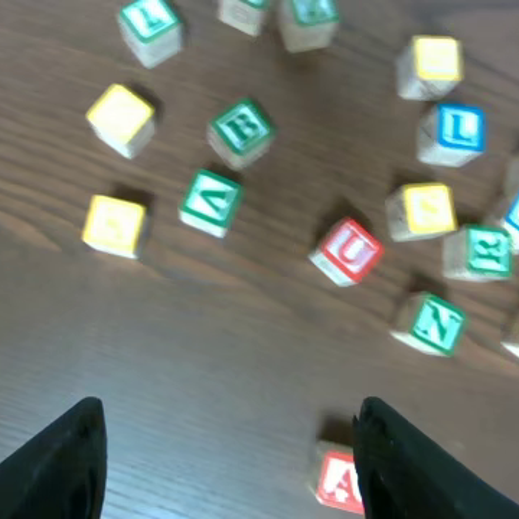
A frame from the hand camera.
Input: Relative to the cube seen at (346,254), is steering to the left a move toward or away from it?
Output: Away from.
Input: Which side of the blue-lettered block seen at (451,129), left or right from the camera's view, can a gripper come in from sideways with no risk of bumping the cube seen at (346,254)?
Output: Right.
